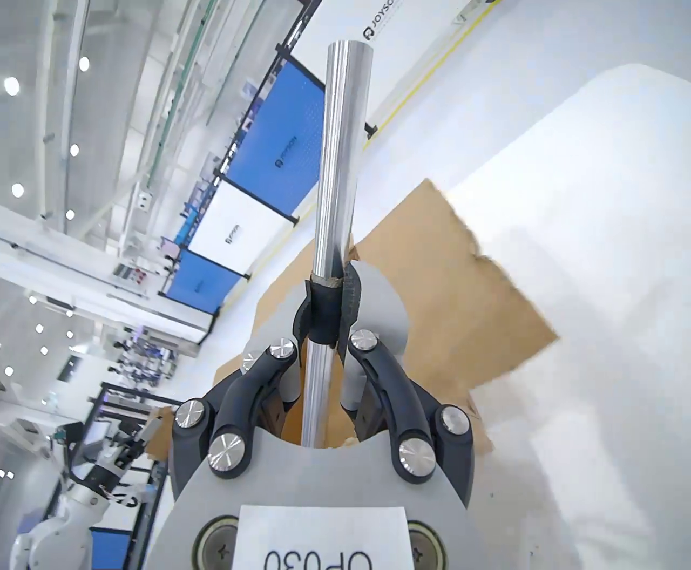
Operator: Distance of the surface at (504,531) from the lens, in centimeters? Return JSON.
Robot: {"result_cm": 21.8}
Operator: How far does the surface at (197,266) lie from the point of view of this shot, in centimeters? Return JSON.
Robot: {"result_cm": 406.2}
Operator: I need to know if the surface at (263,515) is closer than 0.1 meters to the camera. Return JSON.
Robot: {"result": true}
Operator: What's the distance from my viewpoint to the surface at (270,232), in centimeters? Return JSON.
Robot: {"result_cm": 362.1}
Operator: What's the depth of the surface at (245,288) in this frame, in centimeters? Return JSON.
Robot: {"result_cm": 422.2}
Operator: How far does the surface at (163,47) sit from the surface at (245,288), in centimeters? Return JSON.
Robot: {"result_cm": 368.9}
